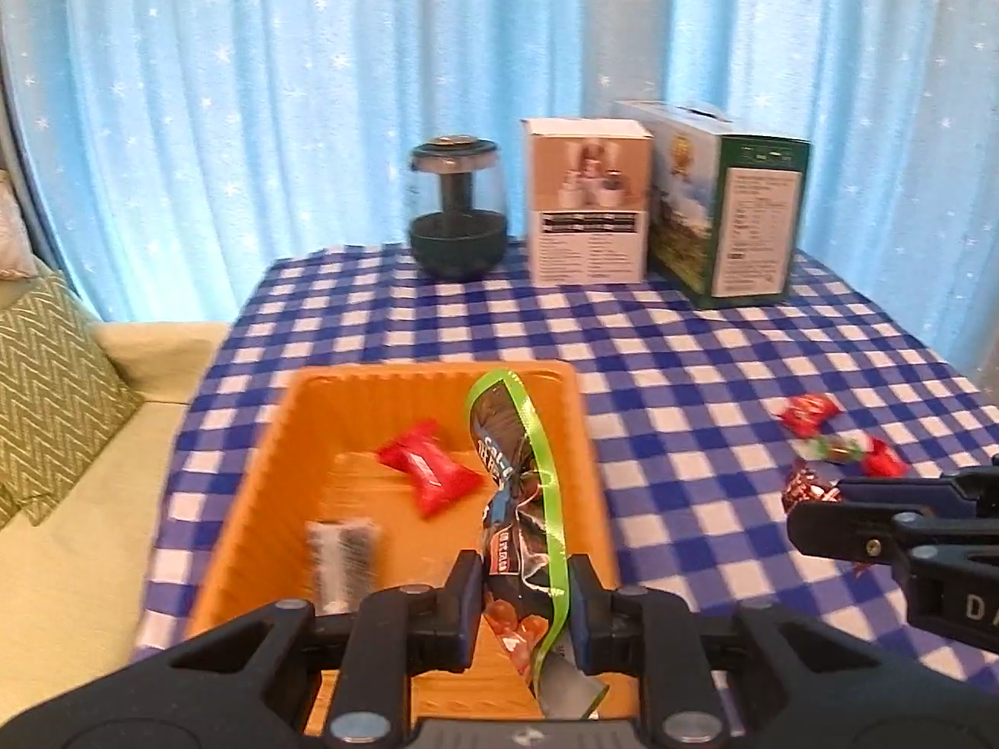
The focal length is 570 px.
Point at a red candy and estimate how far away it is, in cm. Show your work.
Location: (438, 479)
Edges: (402, 433), (455, 501)
Size in the image = √((455 − 402)² + (501 − 433)²) = 86 px
True size ≈ 6.2 cm
Depth = focal length × true size / size in the image = 570 × 6.2 / 86 = 41.1 cm
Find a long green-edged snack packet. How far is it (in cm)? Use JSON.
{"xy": [527, 589], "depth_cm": 13.4}
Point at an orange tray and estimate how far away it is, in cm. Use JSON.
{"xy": [315, 465], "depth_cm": 39.0}
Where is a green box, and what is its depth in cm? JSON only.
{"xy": [725, 188], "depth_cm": 51.6}
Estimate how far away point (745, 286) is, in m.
0.595
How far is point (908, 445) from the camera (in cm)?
43.0
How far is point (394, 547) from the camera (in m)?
0.358
